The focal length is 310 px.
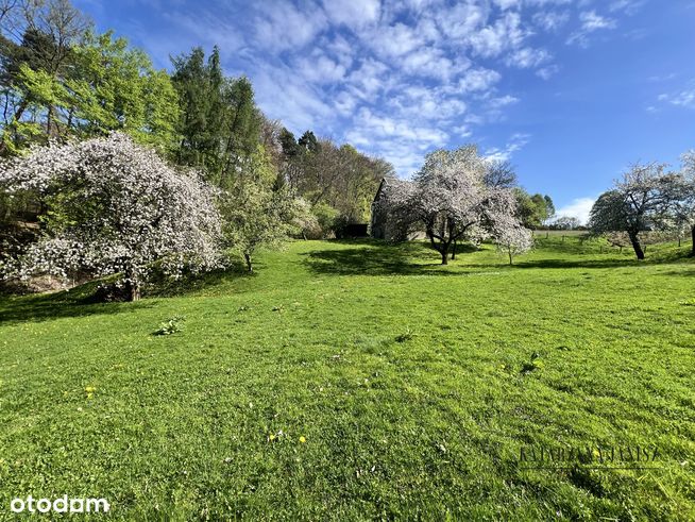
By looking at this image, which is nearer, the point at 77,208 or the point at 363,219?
the point at 77,208

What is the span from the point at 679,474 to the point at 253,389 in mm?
5802

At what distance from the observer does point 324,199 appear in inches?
2116

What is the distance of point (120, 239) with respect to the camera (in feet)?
44.5

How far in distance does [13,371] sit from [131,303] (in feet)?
28.2

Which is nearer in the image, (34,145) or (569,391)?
(569,391)

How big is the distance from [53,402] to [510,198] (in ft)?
92.9

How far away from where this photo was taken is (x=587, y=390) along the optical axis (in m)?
4.99

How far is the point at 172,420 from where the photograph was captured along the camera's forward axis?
4953mm

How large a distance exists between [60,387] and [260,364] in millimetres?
4073

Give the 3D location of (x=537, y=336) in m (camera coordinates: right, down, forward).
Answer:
(4.64, 1.85, 7.56)

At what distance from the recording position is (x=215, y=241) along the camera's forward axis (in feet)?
60.7

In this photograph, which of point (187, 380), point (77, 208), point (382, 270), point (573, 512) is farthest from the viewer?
point (382, 270)

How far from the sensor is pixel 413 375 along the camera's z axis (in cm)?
594

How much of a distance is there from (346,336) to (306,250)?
22.5 m

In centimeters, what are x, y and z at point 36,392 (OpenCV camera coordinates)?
(-632, 268, 628)

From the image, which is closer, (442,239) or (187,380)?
(187,380)

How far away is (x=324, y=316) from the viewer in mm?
10789

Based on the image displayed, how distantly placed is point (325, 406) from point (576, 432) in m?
3.51

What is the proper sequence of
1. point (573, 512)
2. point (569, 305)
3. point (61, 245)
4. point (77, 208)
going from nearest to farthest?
point (573, 512) < point (569, 305) < point (61, 245) < point (77, 208)

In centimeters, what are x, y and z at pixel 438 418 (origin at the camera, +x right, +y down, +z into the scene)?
(135, 233, 458)

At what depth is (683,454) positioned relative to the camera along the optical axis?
351 centimetres

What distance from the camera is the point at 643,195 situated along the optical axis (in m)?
29.4
